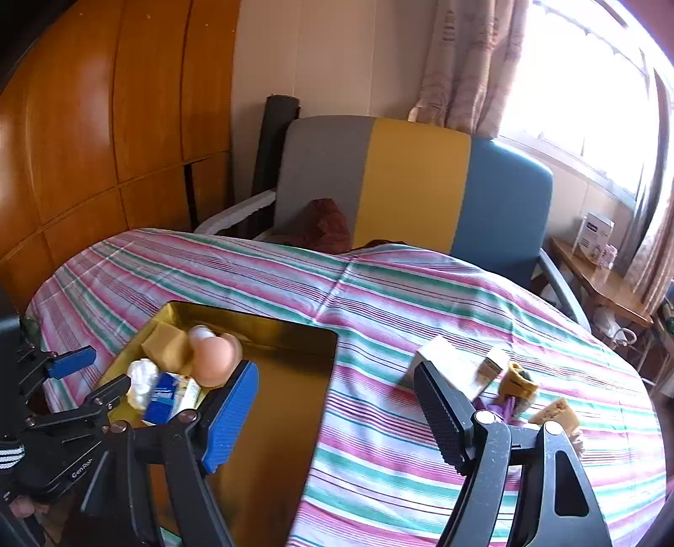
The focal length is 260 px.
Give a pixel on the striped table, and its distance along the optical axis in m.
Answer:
[379, 303], 0.452 m

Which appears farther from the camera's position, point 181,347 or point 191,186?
point 191,186

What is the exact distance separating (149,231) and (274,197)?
0.562 metres

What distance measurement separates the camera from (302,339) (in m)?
0.334

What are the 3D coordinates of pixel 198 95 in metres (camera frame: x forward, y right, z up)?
(0.886, -0.697, 1.011)

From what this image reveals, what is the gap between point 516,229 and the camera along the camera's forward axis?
772 millimetres

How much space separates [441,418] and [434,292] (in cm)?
41.1

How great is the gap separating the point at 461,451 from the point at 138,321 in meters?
0.501

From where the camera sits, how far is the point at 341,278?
499 millimetres

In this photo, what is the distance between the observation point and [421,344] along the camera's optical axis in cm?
38.2

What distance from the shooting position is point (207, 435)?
67 millimetres

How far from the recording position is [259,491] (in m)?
0.196

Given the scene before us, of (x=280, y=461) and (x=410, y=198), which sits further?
(x=410, y=198)

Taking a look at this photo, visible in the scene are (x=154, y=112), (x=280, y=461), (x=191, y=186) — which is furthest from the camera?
(x=191, y=186)

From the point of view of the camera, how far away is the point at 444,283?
0.459 metres

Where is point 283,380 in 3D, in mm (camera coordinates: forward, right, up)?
(313, -66, -110)

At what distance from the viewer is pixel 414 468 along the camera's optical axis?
225 millimetres

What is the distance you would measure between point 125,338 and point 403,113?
1.286 meters
